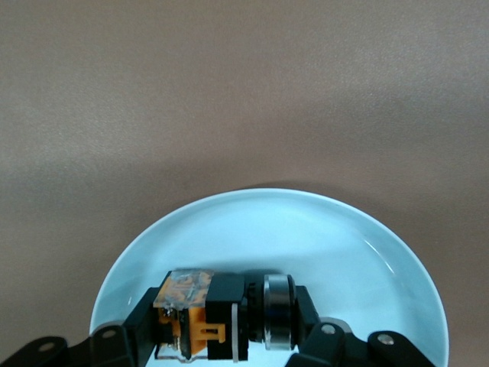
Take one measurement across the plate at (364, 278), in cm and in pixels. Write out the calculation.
Real size ~ 15.0 cm
Edge pixels: (122, 254), (433, 284)
Apparent size = sqrt((433 - 122)**2 + (284 - 254)**2) = 312 px
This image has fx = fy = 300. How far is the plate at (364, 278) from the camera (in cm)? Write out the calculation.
Depth = focal length * real size / apparent size = 300 * 15.0 / 312 = 14.4 cm
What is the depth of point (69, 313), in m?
0.170
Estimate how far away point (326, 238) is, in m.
0.153
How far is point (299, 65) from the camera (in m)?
0.142
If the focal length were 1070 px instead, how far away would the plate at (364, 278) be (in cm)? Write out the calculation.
Depth = focal length * real size / apparent size = 1070 * 15.0 / 312 = 51.4 cm
